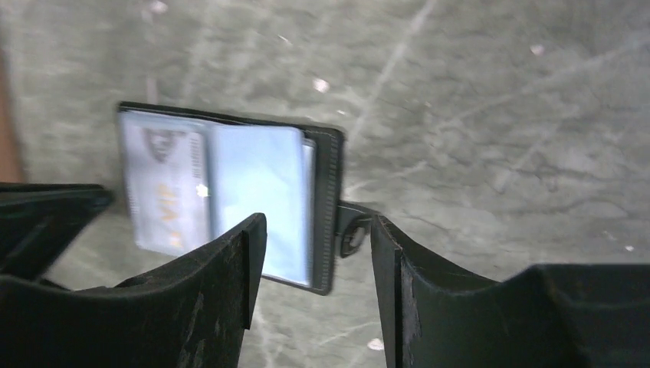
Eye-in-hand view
The black card holder near <342, 218> is on the left or the right of the end effector?
(A) left (B) right
-> B
my fingertips and the white VIP credit card near <165, 172>: how far apart?
(A) 278 mm (B) 182 mm (C) 119 mm
-> C
Along the approach axis only, how far from the fingertips to the black card holder near <342, 218>?
(A) 6 mm (B) 12 mm (C) 23 mm
-> C
